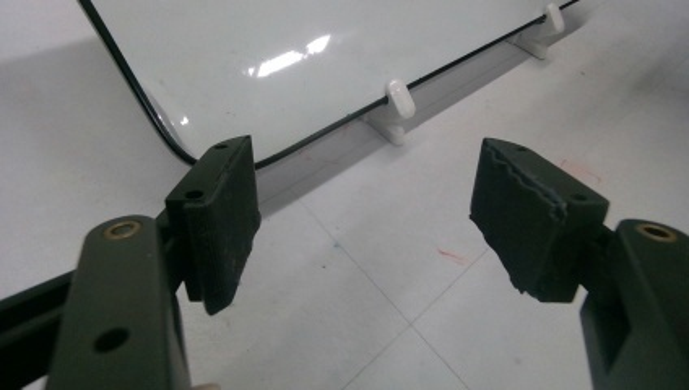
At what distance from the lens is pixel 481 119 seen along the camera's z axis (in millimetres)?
239

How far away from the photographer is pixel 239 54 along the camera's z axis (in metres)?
0.16

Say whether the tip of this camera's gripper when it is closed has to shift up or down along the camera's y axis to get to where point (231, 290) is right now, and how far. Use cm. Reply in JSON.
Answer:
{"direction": "down", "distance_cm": 2.8}

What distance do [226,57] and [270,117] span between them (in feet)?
0.10

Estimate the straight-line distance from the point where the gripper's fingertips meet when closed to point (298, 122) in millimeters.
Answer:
74

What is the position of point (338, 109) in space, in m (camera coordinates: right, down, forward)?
(-0.003, -0.044, 0.180)

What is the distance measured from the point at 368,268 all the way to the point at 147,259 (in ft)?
0.38

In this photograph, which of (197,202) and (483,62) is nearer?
(197,202)

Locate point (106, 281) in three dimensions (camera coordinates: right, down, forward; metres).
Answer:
(-0.041, 0.015, 0.061)

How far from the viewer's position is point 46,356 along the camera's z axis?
0.06 metres

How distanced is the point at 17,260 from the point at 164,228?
129 mm

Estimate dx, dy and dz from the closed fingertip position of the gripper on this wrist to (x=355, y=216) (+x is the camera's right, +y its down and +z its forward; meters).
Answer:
(0.001, 0.016, 0.077)

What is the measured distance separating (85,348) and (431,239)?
15.5 centimetres

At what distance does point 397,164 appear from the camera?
20.8 centimetres

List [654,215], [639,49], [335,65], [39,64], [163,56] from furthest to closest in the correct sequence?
[639,49] → [39,64] → [654,215] → [335,65] → [163,56]

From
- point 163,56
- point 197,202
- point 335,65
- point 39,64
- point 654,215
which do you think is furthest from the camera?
point 39,64

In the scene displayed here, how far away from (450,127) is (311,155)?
0.312 feet

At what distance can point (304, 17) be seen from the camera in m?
0.17

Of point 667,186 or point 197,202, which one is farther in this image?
point 667,186

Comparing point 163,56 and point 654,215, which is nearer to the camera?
point 163,56

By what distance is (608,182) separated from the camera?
217mm

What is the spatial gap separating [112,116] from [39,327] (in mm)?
183

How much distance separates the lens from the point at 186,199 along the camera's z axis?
0.08 meters

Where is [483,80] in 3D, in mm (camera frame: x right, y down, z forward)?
(105, -87, 265)

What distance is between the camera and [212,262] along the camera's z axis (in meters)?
0.08

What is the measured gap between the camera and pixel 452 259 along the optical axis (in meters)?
0.18

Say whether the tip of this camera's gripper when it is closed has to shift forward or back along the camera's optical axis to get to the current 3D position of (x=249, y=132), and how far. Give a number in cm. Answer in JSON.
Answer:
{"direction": "forward", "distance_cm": 5.0}
